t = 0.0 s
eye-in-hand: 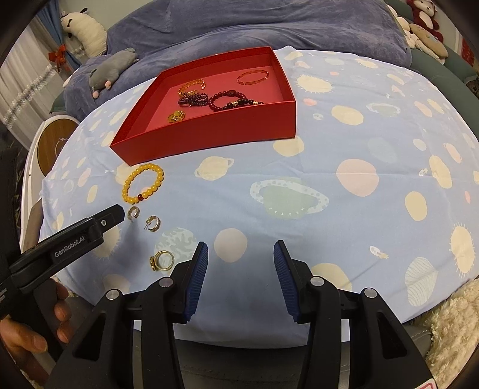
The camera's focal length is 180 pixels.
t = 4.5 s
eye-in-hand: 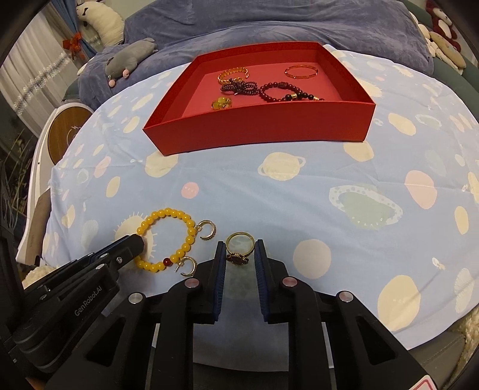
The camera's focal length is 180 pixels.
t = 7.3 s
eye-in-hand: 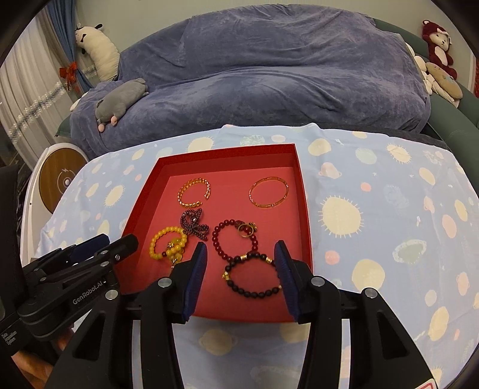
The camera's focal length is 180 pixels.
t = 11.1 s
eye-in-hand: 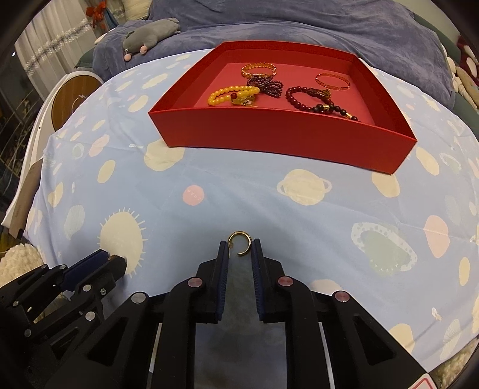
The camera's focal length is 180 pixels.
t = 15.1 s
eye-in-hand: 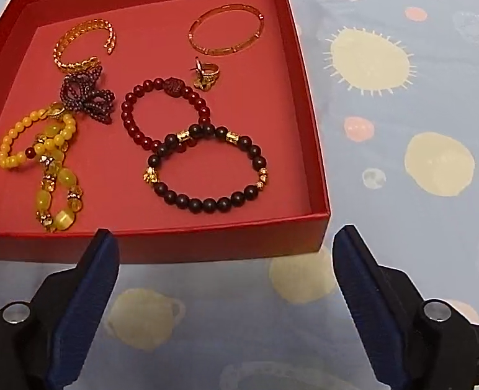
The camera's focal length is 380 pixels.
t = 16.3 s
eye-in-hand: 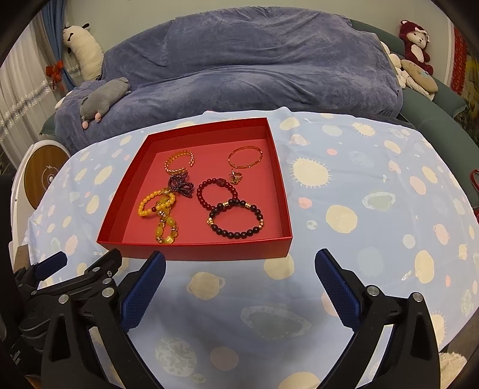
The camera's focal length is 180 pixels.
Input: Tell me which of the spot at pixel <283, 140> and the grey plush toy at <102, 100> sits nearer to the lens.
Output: spot at pixel <283, 140>
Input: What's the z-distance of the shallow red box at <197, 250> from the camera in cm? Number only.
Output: 18.2
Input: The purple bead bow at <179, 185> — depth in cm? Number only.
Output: 27.8
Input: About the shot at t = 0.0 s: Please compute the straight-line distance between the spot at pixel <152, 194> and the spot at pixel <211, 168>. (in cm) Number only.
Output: 7.8
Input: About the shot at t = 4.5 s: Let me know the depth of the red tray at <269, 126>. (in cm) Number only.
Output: 16.5
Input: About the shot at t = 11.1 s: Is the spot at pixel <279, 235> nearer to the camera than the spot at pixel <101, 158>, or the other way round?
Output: spot at pixel <279, 235>
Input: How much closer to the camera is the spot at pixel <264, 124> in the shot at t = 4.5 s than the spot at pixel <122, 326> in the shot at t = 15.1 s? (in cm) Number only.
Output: 3.0
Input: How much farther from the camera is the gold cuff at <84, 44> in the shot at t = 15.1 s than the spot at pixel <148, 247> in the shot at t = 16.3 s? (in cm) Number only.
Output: 11.3
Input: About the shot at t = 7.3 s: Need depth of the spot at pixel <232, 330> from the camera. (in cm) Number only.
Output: 17.1
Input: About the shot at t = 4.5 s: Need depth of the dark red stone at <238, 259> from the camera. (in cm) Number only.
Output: 13.5
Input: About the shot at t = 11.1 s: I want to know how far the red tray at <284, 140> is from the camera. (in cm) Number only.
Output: 14.4
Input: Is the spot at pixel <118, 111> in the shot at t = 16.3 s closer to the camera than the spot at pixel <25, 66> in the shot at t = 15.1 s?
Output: No
